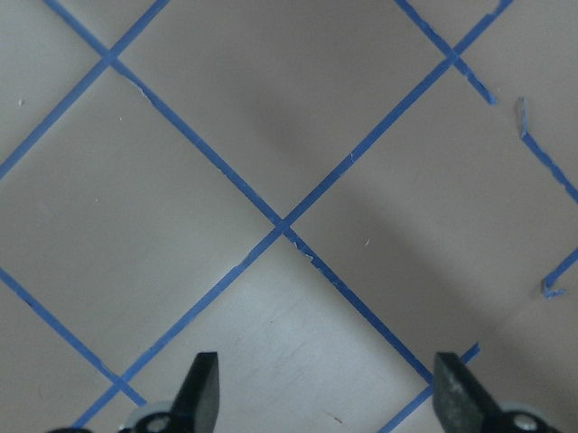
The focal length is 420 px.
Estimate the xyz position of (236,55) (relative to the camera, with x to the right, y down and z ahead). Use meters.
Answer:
(-0.058, -0.165, 0.429)

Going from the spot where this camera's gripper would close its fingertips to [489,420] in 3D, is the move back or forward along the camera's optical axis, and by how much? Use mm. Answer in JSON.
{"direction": "back", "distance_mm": 52}

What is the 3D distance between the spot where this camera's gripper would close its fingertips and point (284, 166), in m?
0.302

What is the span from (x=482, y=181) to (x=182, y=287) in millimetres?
341

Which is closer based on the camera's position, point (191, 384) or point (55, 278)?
point (191, 384)

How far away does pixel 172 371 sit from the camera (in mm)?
457

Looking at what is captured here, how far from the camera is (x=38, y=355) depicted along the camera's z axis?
0.451m

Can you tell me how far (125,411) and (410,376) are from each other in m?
0.317

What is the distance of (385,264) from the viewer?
45.2 centimetres

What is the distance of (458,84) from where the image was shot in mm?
437

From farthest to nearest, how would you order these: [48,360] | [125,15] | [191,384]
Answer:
[48,360], [125,15], [191,384]

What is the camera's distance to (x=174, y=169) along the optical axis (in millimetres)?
437

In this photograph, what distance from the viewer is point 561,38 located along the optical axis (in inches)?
17.17

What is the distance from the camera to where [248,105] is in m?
0.434

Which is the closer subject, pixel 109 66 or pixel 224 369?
pixel 109 66

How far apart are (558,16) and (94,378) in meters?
0.628

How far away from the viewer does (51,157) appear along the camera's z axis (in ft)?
1.420

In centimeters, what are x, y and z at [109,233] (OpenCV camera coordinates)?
(-19.4, 1.8, 44.1)

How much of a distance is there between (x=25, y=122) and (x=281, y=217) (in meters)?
0.281

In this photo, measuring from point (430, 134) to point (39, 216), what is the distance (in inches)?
16.55

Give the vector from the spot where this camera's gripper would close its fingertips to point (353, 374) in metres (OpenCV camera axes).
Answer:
(0.055, 0.118, 0.302)

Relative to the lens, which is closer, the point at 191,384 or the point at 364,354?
the point at 191,384

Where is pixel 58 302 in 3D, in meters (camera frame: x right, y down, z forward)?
(-0.252, 0.093, 0.447)

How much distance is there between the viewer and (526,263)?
1.495 feet

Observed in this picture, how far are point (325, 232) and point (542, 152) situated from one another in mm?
247

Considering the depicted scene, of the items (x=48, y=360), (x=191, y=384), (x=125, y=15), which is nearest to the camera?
(x=191, y=384)

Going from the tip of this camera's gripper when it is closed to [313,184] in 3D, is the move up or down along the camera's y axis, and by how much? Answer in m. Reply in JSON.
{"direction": "up", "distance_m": 0.092}
